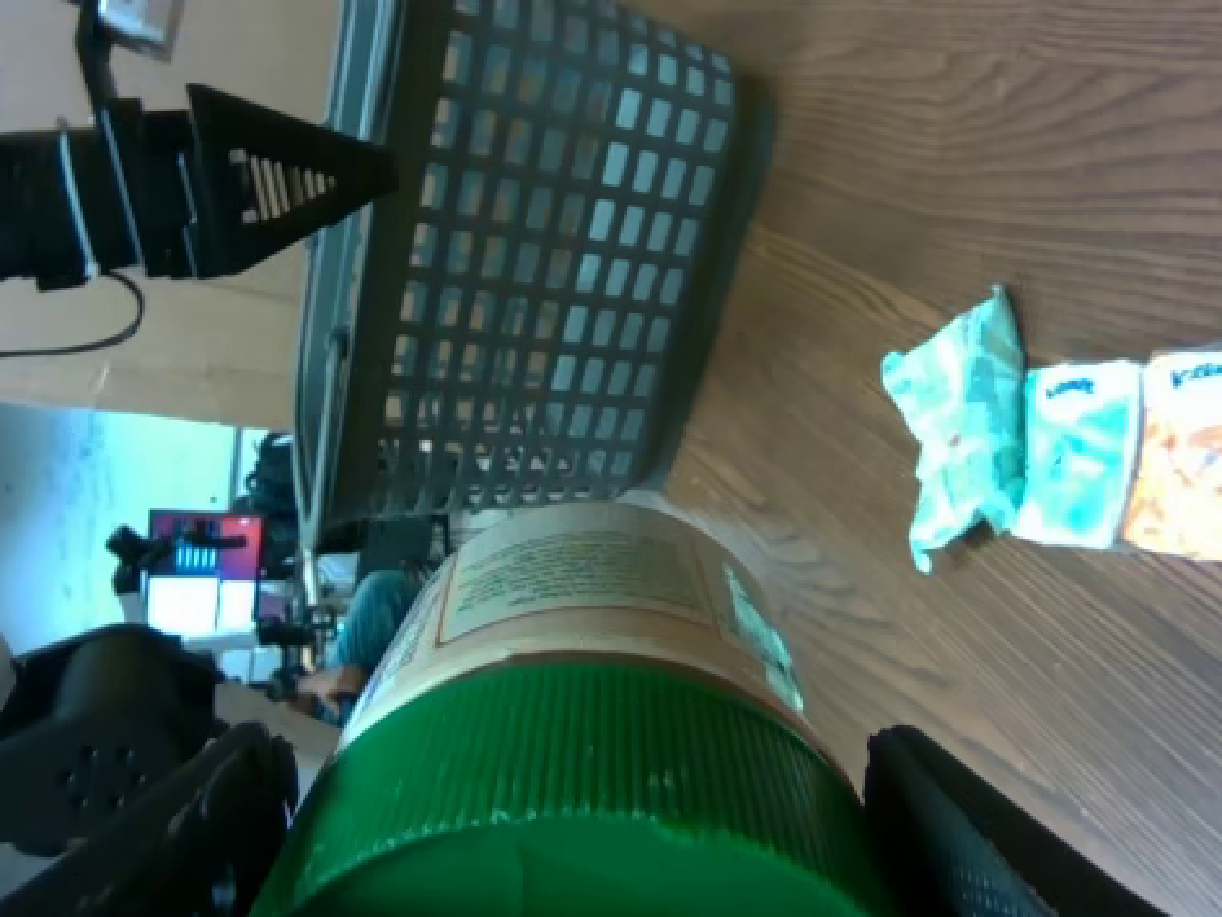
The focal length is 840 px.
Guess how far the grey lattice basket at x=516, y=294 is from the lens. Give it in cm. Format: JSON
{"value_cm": 55.6}
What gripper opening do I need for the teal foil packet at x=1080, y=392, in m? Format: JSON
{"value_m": 0.045}
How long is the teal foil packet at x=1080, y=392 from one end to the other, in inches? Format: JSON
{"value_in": 2.9}
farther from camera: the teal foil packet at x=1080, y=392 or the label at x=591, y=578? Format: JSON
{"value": "teal foil packet"}
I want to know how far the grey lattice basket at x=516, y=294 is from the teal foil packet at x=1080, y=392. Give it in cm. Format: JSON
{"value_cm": 34.2}
